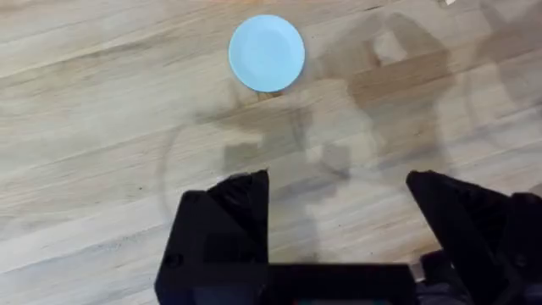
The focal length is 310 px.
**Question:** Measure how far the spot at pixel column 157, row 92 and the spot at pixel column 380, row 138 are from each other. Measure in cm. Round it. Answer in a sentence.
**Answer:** I get 36 cm.

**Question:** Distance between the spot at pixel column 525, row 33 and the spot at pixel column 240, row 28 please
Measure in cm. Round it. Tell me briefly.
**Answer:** ~46 cm

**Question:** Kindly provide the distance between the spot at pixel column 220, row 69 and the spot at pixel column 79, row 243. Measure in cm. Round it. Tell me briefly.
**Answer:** About 34 cm apart.

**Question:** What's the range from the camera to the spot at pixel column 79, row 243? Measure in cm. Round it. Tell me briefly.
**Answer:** 47 cm.

